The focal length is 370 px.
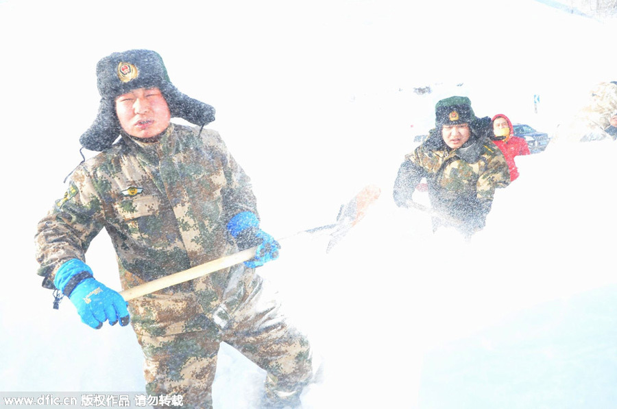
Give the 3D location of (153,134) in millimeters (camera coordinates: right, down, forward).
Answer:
(-711, -322, 1702)

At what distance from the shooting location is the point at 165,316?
1808mm

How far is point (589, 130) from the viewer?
7039 mm

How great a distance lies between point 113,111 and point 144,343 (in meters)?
1.12

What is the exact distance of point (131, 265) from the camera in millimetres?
1798

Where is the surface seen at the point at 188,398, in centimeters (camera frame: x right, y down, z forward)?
(-60, 98, 187)

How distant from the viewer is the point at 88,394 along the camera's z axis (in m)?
2.29

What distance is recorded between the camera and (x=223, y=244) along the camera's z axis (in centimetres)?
196

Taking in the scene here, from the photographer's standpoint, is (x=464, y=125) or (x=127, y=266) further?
(x=464, y=125)

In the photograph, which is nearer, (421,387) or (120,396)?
(421,387)

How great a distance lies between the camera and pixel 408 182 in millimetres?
3510

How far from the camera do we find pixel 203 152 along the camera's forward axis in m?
1.85

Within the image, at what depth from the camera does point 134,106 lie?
165cm

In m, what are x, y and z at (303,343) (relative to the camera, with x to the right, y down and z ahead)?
(-0.03, 0.80, 2.15)

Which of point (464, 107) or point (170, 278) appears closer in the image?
point (170, 278)

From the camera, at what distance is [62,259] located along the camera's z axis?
1.55 m

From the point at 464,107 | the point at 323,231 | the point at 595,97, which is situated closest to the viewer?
the point at 323,231

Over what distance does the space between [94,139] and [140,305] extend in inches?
31.9

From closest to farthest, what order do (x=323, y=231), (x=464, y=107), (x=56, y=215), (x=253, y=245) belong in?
(x=56, y=215) < (x=253, y=245) < (x=323, y=231) < (x=464, y=107)

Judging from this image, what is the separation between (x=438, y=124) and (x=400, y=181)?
0.61m

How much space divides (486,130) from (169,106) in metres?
2.68

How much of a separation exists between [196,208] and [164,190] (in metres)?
0.17

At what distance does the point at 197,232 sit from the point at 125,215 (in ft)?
1.07
